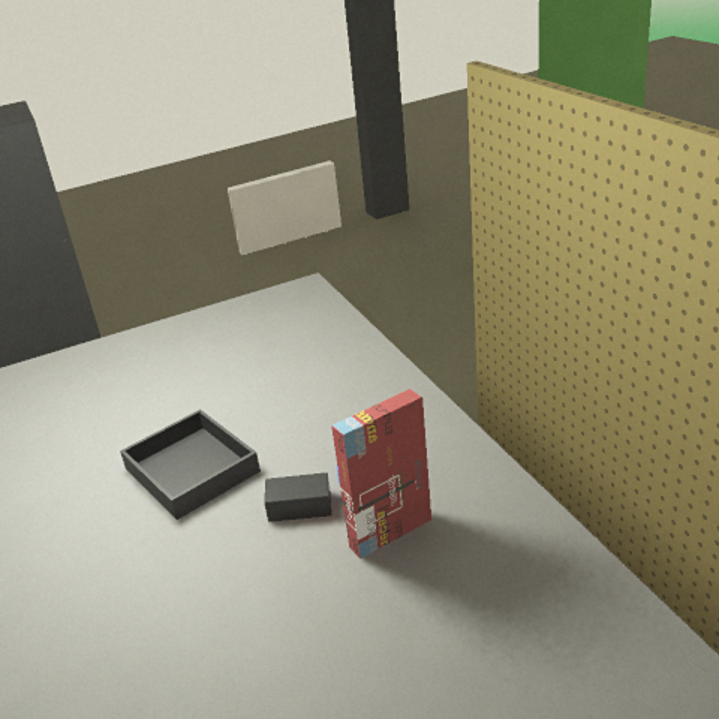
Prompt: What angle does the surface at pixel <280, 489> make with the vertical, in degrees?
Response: Approximately 90 deg

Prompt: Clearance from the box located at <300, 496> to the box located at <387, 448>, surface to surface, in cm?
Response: Approximately 6 centimeters

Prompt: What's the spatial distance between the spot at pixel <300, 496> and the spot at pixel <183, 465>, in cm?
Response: Approximately 20 centimeters

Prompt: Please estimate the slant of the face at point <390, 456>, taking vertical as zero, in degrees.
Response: Approximately 0 deg

